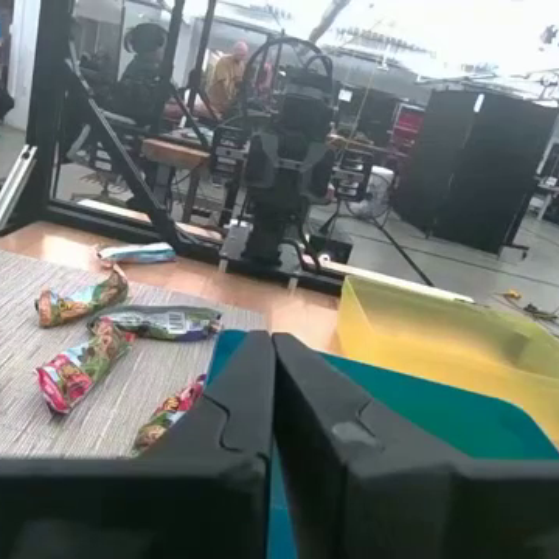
Input: Checking alignment with the teal tray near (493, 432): does the arm go left or right?
Output: right
Input: After a 7 inches push forward along its pointing axis, is the end effector still shy of the teal tray?
Output: yep
Input: How far apart are the fingertips and the wrapper near (75, 371) (inches)? No need to be exact. Say it as you would aloud.
Output: twelve inches
